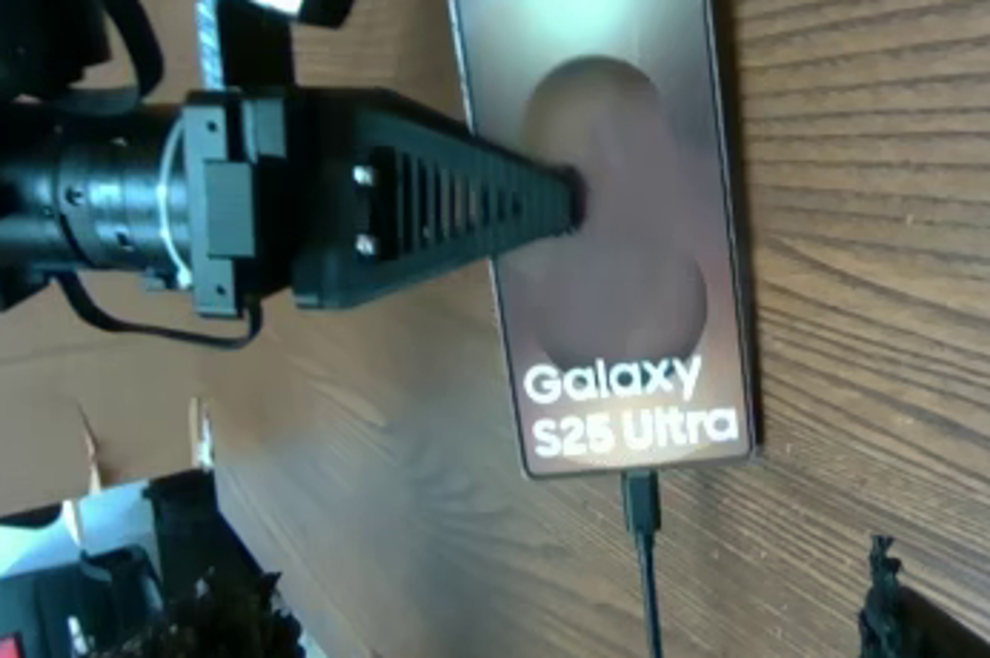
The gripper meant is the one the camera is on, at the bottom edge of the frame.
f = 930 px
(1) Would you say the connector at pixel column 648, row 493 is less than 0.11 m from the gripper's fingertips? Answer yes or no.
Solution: no
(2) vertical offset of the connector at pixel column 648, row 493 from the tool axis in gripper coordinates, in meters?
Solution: 0.130 m down
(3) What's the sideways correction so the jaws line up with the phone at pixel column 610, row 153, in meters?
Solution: 0.010 m to the right
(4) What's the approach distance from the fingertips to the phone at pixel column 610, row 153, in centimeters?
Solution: 21.0 cm
